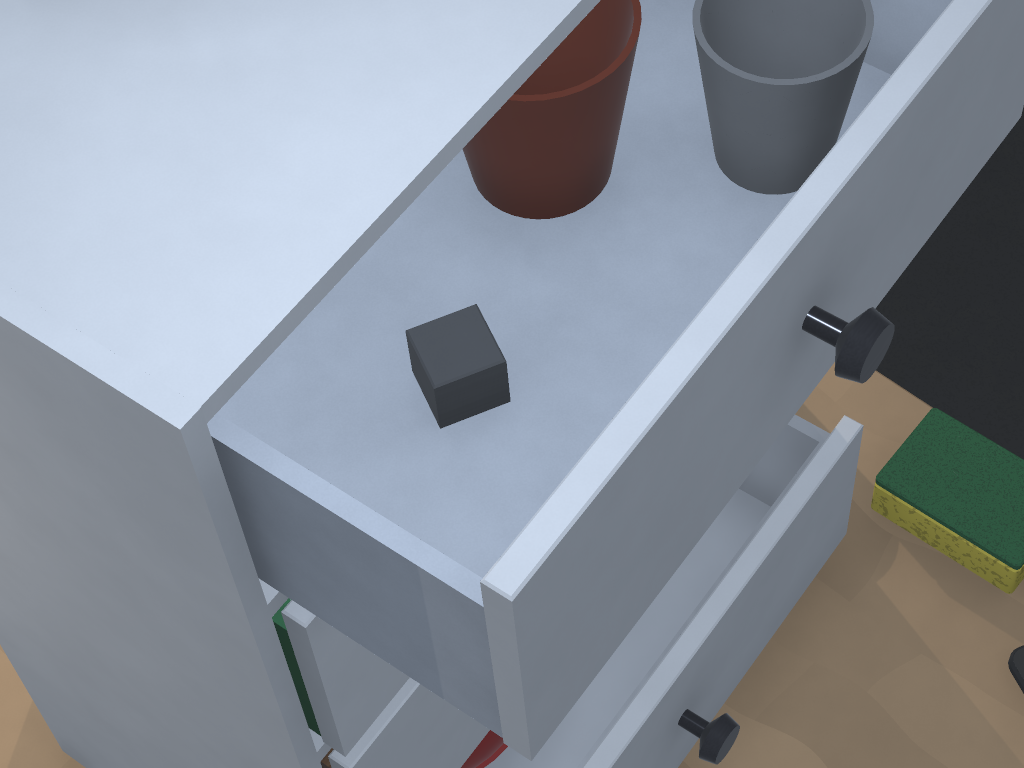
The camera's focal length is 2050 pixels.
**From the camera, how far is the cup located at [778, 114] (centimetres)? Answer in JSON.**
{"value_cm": 79.1}

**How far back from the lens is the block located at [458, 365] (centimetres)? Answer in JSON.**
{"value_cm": 77.0}

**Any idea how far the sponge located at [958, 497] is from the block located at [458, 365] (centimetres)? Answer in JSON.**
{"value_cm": 51.3}

